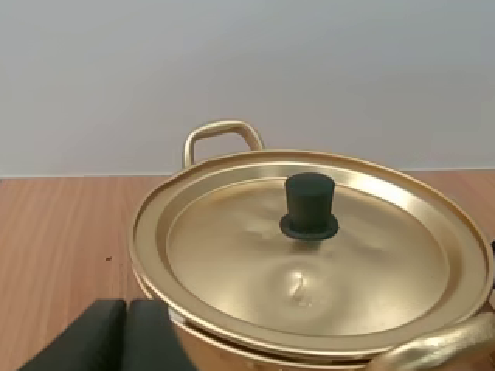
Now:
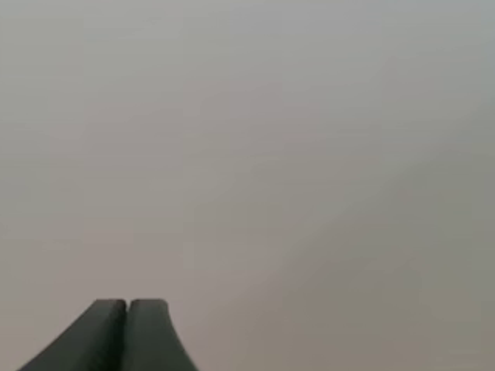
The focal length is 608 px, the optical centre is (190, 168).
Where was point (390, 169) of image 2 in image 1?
out of view
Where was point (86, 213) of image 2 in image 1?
out of view
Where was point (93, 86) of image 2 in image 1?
out of view
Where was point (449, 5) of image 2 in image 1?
out of view
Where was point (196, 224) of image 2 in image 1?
out of view
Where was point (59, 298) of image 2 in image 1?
out of view
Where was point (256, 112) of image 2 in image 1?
out of view
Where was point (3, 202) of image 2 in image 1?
out of view
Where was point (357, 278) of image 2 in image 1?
out of view
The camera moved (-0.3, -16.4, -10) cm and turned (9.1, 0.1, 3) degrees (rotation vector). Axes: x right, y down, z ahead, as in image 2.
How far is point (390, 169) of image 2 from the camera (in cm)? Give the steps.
Match in image 1: out of view, so can't triangulate
Estimated depth ≈ 52.0 cm
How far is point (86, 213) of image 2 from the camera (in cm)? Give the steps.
Match in image 1: out of view, so can't triangulate
Estimated depth ≈ 51.9 cm
